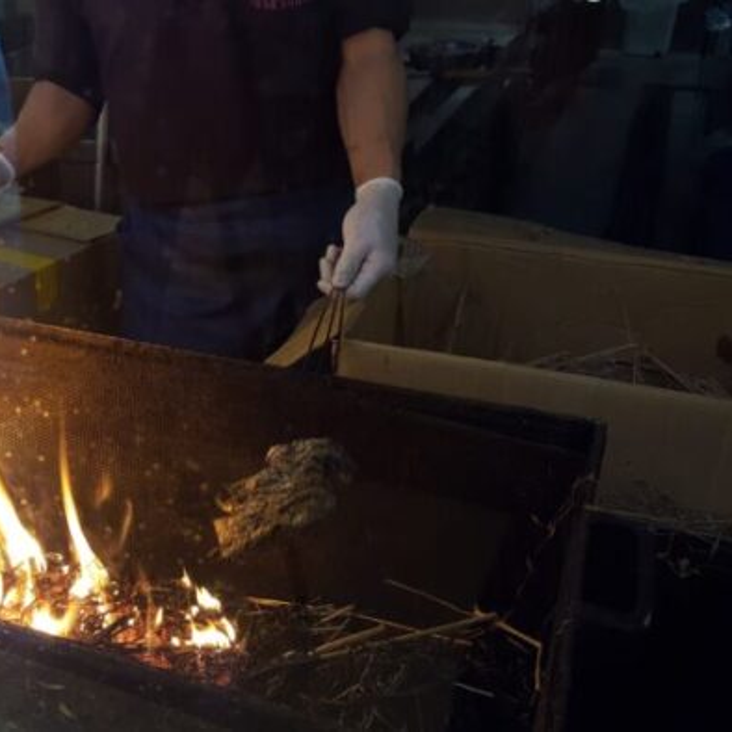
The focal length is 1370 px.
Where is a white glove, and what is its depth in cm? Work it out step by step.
Location: (365, 240)
Opposite edges: (346, 296), (391, 179)
Span in the image = √((391 − 346)² + (296 − 179)²) = 125 px
Actual span ≈ 19.0 cm
Depth = focal length × actual span / span in the image = 1370 × 19.0 / 125 = 208.2 cm
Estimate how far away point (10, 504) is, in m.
2.193
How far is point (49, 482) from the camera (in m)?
2.181
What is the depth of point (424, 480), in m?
1.876
